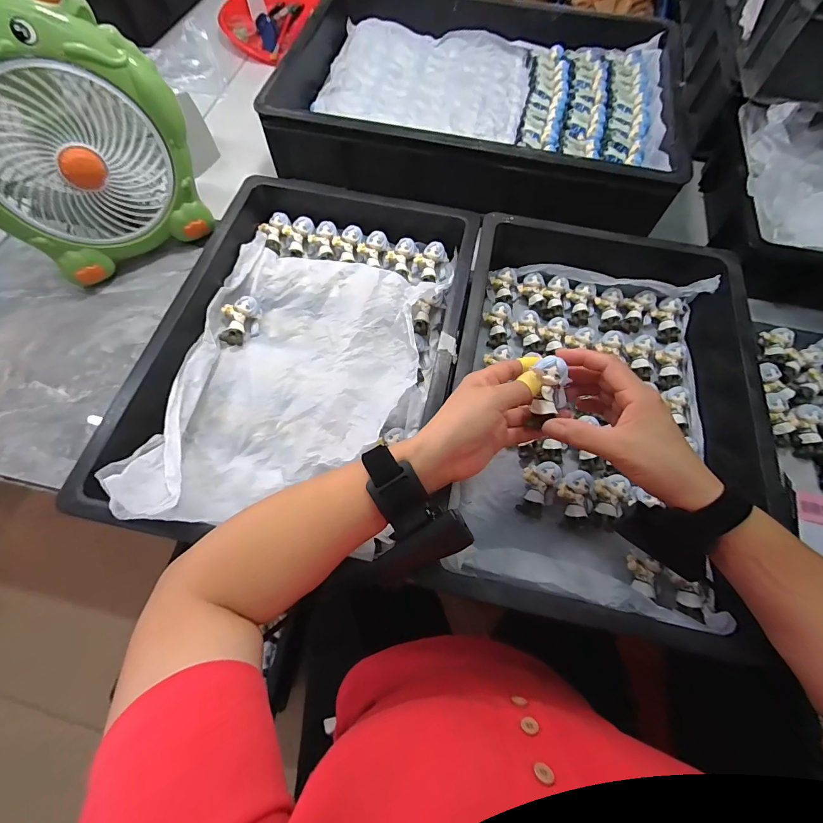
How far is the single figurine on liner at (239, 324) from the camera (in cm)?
46.8
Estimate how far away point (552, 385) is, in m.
0.317
